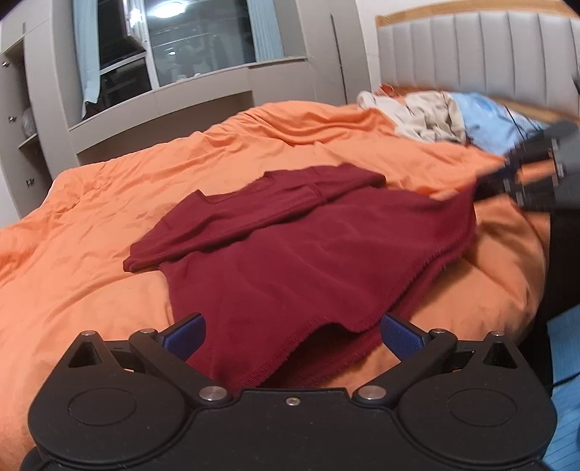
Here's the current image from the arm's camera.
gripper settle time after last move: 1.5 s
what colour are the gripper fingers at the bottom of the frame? The gripper fingers are black.
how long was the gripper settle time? The gripper settle time was 1.5 s.
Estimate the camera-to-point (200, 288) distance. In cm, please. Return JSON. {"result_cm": 23.7}
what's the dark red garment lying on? It's lying on an orange bedspread on a bed.
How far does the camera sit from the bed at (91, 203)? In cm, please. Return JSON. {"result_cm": 82.4}
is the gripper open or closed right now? It's open
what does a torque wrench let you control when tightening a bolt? It lets you control how much torque is applied to the bolt.
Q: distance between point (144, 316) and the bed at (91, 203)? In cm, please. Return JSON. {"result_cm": 92.0}
